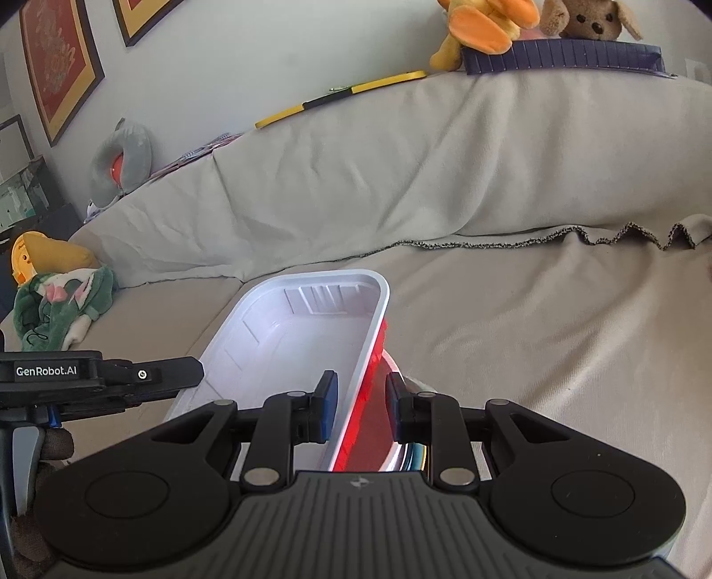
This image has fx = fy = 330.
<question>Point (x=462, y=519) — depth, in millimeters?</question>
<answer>45 mm.</answer>
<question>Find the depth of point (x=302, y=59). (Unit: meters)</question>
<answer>0.645 m.</answer>
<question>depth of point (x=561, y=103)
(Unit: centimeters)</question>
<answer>36.5 cm.</answer>
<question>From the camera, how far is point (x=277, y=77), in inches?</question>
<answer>27.0 in.</answer>
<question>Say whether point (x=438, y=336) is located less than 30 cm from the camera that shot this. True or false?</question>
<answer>False.</answer>
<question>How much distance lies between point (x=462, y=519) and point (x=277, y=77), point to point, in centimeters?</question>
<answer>90.4 cm.</answer>
